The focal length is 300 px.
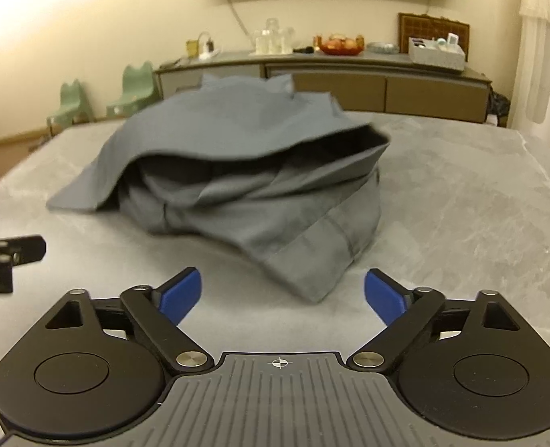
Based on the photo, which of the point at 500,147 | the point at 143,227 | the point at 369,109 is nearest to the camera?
the point at 143,227

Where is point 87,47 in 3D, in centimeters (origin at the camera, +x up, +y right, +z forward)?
(135.9, -149.1, 171.5)

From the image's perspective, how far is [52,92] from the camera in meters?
1.994

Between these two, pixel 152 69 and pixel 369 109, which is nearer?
pixel 369 109

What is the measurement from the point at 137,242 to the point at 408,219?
31.0 centimetres

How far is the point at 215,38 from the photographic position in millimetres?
1623

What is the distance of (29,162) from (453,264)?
0.908 metres

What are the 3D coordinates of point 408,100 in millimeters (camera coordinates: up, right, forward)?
(625, 684, 1337)

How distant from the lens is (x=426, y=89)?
1272mm

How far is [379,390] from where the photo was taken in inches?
2.03

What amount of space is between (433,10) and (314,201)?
6.124ft

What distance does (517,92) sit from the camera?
48.40 inches

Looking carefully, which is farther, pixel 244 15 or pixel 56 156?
pixel 244 15

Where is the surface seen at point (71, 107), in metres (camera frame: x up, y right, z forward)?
(0.924, -1.675, 1.901)

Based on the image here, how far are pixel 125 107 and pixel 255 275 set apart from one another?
1.840m

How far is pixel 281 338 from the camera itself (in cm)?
22.0

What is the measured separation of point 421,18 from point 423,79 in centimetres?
50.8

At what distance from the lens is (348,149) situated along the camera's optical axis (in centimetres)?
25.6

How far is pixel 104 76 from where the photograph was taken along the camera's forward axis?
1.865 m

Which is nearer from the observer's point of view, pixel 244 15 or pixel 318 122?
pixel 318 122

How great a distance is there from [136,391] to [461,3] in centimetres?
213.0

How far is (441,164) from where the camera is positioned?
409 mm

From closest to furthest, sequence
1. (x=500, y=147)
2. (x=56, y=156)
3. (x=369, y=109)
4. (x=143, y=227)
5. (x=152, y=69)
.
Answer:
(x=143, y=227), (x=500, y=147), (x=56, y=156), (x=369, y=109), (x=152, y=69)
